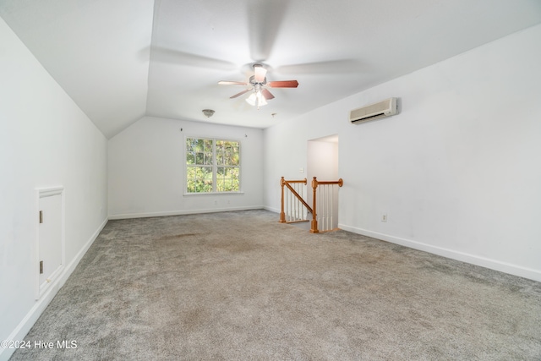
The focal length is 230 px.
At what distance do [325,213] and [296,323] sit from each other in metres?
4.40

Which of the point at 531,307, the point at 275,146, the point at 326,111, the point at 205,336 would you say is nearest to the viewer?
the point at 205,336

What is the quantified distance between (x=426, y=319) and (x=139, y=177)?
6.27m

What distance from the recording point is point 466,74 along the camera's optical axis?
288cm

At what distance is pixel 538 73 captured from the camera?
236cm

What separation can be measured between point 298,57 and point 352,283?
8.98 feet

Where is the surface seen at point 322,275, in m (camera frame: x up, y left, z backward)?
(-1.01, -0.55, -2.49)

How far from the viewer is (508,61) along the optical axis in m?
2.55

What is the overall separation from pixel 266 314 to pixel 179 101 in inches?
173

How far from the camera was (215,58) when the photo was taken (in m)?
3.05

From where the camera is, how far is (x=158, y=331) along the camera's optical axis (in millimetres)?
1560

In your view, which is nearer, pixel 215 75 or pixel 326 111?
pixel 215 75

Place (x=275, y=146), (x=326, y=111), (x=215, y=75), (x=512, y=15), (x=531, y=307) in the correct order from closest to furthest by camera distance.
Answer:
(x=531, y=307) < (x=512, y=15) < (x=215, y=75) < (x=326, y=111) < (x=275, y=146)

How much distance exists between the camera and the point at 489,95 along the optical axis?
8.86ft

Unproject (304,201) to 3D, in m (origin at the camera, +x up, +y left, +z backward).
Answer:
(-0.53, -0.86, -5.83)

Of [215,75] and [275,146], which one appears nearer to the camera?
[215,75]

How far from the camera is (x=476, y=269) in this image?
8.71 feet

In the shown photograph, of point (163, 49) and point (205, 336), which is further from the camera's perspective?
point (163, 49)

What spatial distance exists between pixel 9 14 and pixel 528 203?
4.46 meters

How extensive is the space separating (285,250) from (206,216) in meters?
3.34

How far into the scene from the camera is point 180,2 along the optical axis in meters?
2.05

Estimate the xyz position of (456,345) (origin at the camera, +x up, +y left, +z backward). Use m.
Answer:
(-1.02, -1.15, -1.44)

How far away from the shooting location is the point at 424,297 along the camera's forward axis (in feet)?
6.63
